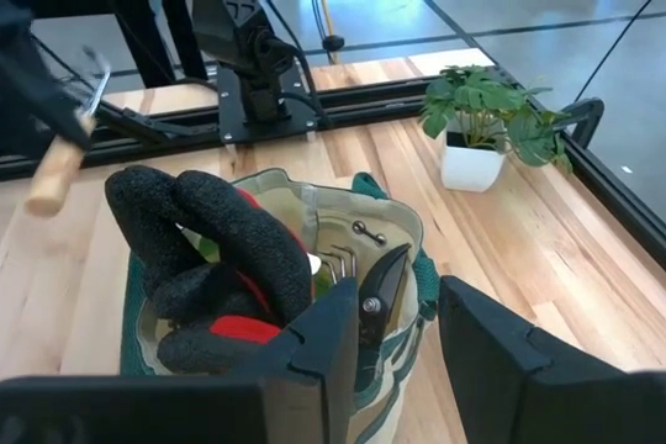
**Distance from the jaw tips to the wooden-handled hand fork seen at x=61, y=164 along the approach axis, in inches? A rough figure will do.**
roughly 5 in

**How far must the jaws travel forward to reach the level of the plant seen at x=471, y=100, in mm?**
roughly 302 mm

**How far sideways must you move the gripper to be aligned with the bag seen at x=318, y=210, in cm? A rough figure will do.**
left by 4 cm

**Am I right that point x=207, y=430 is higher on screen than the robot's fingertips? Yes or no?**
no

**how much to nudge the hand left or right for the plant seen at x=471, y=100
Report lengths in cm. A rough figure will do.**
right by 9 cm

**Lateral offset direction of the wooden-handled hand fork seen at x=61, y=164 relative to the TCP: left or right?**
left

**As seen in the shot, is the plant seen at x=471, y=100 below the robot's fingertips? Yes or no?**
no

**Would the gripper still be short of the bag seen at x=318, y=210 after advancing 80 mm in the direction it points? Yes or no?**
yes

